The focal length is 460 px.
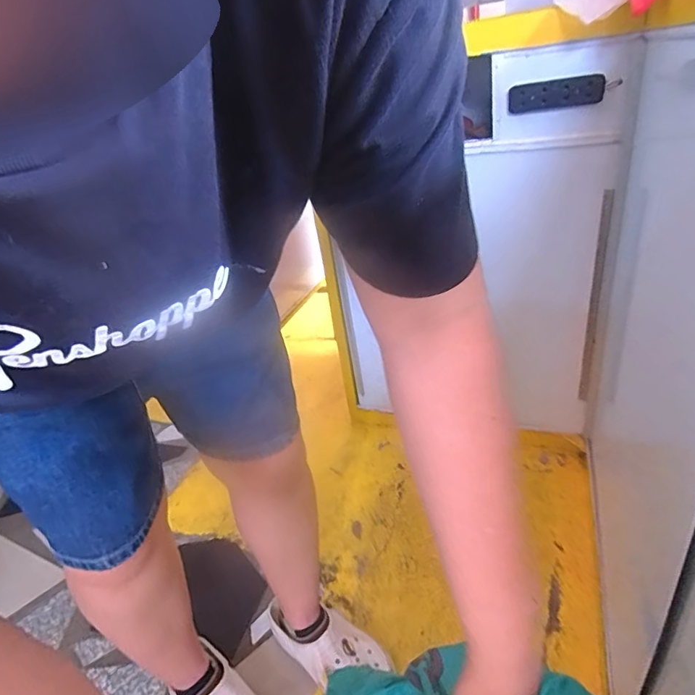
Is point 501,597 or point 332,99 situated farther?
point 501,597

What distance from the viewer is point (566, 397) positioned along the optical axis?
3.401 ft

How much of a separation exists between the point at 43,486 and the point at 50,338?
311 millimetres

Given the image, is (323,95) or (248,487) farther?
(248,487)

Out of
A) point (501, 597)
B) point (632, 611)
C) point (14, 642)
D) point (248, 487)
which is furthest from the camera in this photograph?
point (632, 611)

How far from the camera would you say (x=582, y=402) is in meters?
1.028

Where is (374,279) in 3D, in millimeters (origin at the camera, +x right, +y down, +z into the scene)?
(18, -44, 295)

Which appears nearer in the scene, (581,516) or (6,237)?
(6,237)

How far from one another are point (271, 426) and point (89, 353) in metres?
0.308

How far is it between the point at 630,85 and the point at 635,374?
0.518 m

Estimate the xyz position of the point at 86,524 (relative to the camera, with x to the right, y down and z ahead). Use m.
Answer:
(-0.266, 0.180, 0.478)

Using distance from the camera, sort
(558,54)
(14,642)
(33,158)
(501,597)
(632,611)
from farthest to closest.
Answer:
(632,611), (558,54), (501,597), (14,642), (33,158)

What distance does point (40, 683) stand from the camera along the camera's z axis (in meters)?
0.221

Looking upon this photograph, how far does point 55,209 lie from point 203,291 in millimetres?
102

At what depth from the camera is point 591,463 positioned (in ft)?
3.421

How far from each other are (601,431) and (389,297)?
3.059 feet

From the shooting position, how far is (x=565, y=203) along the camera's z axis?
873mm

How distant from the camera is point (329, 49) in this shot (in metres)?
0.188

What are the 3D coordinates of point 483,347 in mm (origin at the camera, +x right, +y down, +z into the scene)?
(88, 0, 295)

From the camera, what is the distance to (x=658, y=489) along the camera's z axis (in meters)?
0.927

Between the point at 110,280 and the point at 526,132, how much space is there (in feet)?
2.604

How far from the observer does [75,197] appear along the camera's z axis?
0.173m

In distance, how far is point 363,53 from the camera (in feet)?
0.638
